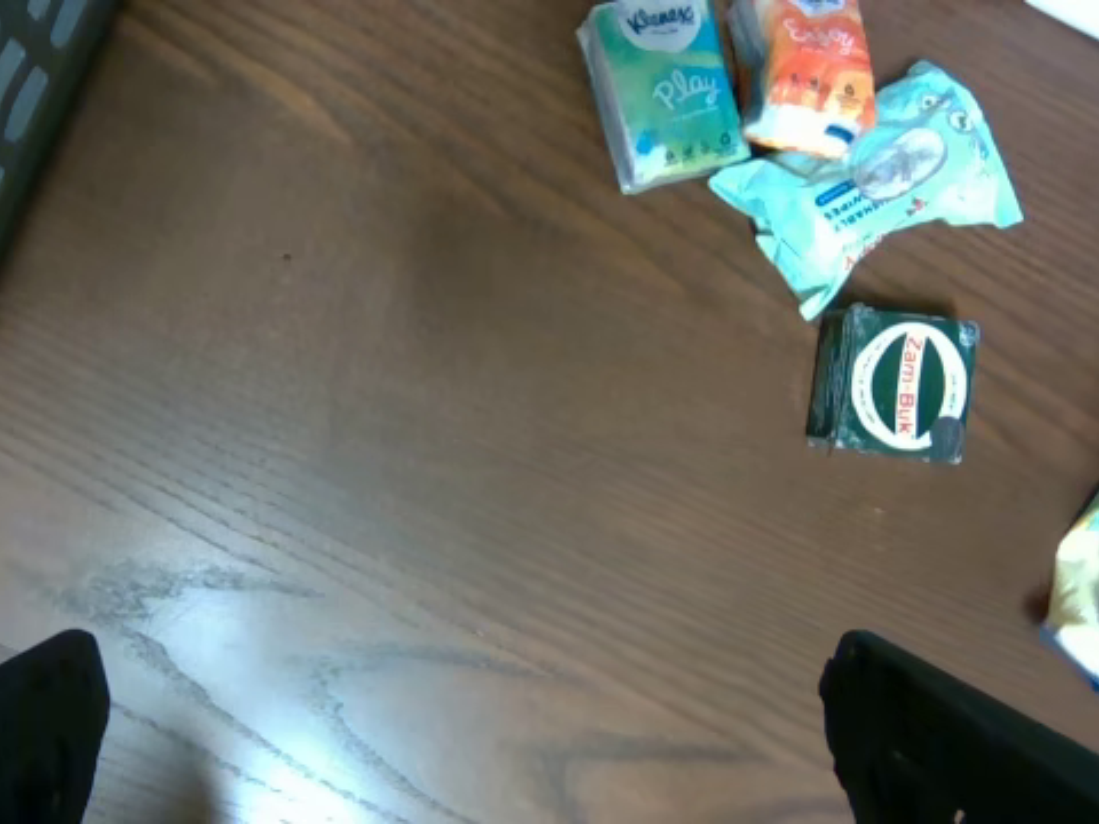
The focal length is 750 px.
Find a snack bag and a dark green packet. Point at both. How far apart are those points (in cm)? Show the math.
Snack bag: pixel (802, 46), depth ≈ 28.8 cm
Dark green packet: pixel (894, 362), depth ≈ 32.2 cm
Gap in the image plane ≈ 13.3 cm
Depth gap = 32.2 − 28.8 = 3.4 cm
Total distance = √(gap in the image plane² + depth gap²) = √(13.3² + 3.4²) = 13.7 cm
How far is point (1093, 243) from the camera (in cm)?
35.8
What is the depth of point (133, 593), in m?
0.309
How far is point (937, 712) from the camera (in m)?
0.074
